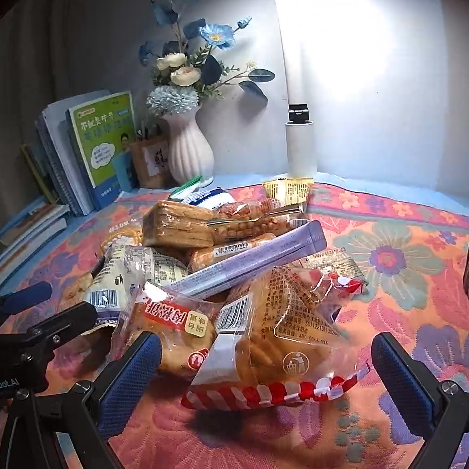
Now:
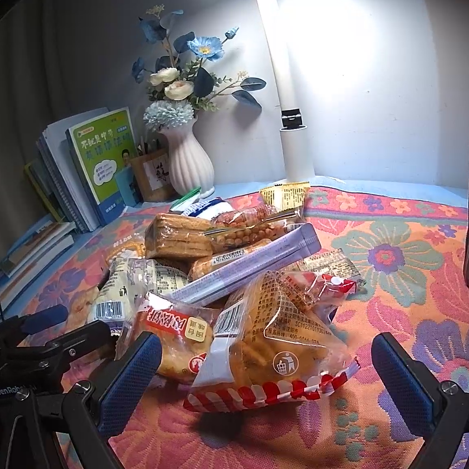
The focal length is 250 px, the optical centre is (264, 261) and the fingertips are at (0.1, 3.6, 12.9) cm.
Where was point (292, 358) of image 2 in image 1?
[302, 359]
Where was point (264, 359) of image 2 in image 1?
[269, 358]
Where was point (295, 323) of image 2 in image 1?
[305, 322]
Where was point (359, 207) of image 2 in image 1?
[362, 207]
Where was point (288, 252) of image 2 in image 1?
[294, 249]
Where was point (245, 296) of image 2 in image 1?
[250, 292]
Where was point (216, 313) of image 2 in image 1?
[217, 307]
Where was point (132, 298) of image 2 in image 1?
[128, 287]
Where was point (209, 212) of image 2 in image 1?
[210, 202]
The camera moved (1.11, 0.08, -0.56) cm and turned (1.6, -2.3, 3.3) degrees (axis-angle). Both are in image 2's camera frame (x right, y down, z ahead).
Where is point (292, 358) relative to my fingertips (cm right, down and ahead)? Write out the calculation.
In image 1: (302, 359)
Lens distortion: small
Corrected for the turn = (302, 359) rotated by (-1.6, 2.3, -3.3) degrees = (319, 365)
Shift in x = 319 - 292 = 27 px
Pixels from centre = 319 - 264 = 55 px
Depth = (focal length × move right - pixels from centre × move ahead) / shift = (250 × 1.11 - 55 × (-0.56)) / 27 = (277.5 - (-30.8)) / 27 = 308.3 / 27 = 11.4 cm
Right of the camera ≈ 1.4 cm
Down from the camera ≈ 4.7 cm
Offset = (right, down, depth) - fingertips = (1.4, 4.7, 11.4) - (0.1, 3.6, 12.9) = (1.3, 1.1, -1.5) cm
Between the fingers? yes
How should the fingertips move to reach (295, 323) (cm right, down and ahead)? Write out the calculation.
In image 1: (305, 322)
Lens distortion: small
Corrected for the turn = (305, 322) rotated by (-1.6, 2.3, -3.3) degrees = (319, 327)
Shift in x = 319 - 295 = 24 px
Pixels from centre = 319 - 264 = 55 px
Depth = (focal length × move right - pixels from centre × move ahead) / shift = (250 × 1.11 - 55 × (-0.56)) / 24 = (277.5 - (-30.8)) / 24 = 308.3 / 24 = 12.8 cm
Right of the camera = (x - centre x) × depth / focal length = (295 - 264) × 12.8 / 250 = 1.6 cm
Down from the camera = (y - centre y) × depth / focal length = (323 - 261) × 12.8 / 250 = 3.2 cm
Offset = (right, down, depth) - fingertips = (1.6, 3.2, 12.8) - (0.1, 3.6, 12.9) = (1.5, -0.4, -0.1) cm
Between the fingers? yes
